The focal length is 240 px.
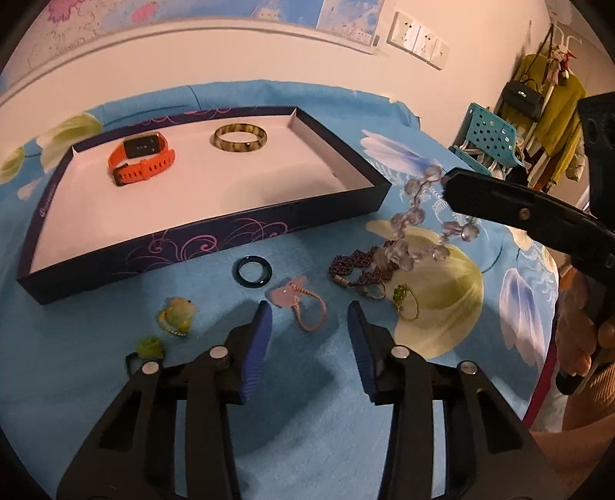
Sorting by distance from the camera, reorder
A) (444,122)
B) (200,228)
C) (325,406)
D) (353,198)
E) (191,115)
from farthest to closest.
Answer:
(444,122), (191,115), (353,198), (200,228), (325,406)

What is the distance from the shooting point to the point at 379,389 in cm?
6.3

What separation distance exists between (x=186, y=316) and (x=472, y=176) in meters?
0.15

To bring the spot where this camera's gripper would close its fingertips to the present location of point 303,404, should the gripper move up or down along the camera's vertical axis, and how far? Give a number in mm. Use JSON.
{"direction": "down", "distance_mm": 43}

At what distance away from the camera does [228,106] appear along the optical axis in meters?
0.29

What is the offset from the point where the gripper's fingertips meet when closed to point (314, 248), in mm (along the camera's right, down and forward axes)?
(4, -35, 34)

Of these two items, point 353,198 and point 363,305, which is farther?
point 353,198

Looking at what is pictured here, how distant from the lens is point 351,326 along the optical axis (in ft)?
0.36

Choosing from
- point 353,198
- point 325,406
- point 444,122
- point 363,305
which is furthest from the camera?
point 444,122

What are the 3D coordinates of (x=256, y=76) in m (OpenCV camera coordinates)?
(-0.086, -0.276, 0.301)

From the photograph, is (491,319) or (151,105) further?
(151,105)

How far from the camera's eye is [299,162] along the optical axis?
9.22 inches

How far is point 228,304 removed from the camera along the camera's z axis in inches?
4.91

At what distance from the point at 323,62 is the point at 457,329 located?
44.9cm

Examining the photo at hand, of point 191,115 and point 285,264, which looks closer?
point 285,264

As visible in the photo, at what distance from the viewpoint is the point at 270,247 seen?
0.16m

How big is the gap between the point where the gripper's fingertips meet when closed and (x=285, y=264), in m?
0.04

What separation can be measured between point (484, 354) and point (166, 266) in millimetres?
237

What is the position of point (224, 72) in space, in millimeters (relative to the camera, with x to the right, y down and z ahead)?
(-129, -267, 270)

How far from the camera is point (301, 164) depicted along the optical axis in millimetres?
231

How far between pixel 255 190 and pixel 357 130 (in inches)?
9.43

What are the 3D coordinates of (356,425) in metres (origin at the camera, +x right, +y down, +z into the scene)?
(0.024, 0.091, 0.095)

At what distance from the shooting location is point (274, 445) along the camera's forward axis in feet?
0.27

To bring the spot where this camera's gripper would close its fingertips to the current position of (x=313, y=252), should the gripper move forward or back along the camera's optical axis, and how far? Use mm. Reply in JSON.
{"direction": "forward", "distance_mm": 31}

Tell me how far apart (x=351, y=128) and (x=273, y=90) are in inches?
5.64

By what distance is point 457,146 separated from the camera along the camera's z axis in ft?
2.62

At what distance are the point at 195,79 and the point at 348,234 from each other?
1.043ft
